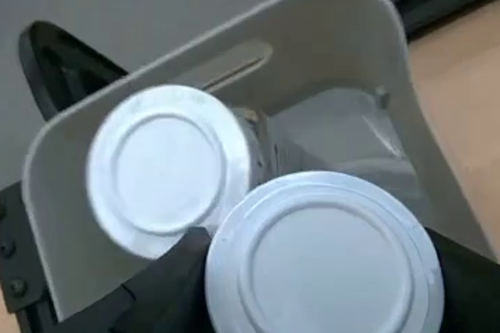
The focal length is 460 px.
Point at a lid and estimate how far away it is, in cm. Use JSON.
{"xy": [325, 274], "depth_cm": 8.0}
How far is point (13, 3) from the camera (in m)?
1.364
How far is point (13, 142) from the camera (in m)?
1.302
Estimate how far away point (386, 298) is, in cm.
7.8
